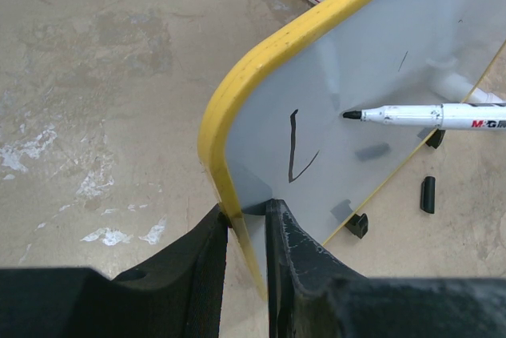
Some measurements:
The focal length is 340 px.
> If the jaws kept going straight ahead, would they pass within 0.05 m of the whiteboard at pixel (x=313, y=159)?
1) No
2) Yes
2
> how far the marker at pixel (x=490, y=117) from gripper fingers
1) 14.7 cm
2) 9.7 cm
2
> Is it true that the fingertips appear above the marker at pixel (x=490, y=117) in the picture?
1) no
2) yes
1
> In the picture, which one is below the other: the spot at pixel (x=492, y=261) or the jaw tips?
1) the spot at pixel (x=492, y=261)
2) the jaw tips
1
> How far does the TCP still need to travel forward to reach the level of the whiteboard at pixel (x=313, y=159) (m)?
0.016 m.
